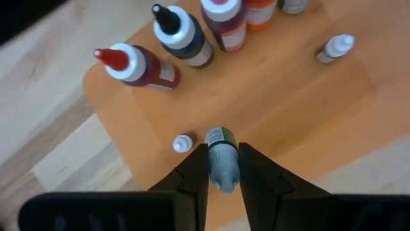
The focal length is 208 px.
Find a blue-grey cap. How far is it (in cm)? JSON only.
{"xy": [221, 160], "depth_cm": 9.9}
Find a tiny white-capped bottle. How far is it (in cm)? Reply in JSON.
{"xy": [333, 49], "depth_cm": 18.4}
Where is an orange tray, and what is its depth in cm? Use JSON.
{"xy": [282, 122], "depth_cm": 23.2}
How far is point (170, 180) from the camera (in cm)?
6.7
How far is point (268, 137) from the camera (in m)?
0.236
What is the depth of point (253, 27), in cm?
21.3
